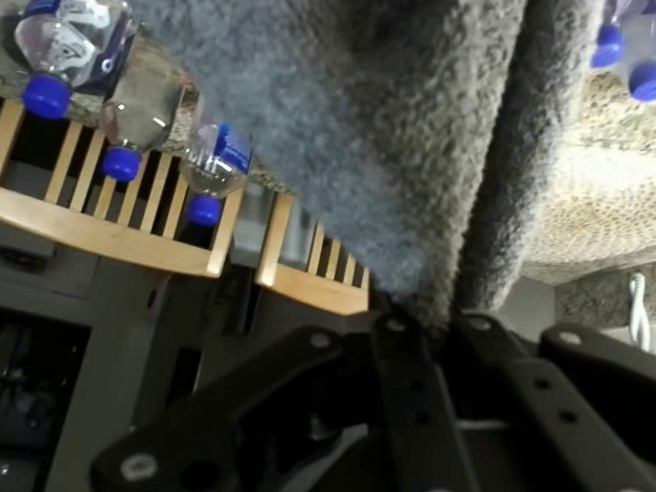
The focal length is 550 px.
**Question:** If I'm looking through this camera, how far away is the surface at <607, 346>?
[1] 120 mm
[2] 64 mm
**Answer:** 1

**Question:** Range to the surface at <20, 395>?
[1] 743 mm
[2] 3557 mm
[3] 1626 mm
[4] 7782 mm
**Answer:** 2

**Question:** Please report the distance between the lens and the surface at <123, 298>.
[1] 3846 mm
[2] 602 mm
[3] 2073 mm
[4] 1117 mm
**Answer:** 1

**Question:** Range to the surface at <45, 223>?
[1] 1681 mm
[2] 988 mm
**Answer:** 2

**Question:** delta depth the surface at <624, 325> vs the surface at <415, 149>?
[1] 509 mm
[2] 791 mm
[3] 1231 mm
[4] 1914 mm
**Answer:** 2

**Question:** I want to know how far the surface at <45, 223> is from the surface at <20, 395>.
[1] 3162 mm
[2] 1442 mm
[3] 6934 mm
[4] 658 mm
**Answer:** 1

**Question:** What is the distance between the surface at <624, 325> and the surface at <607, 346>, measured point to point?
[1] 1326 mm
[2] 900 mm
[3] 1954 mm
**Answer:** 2

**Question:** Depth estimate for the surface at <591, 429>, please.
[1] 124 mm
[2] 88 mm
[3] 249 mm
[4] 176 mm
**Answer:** 2

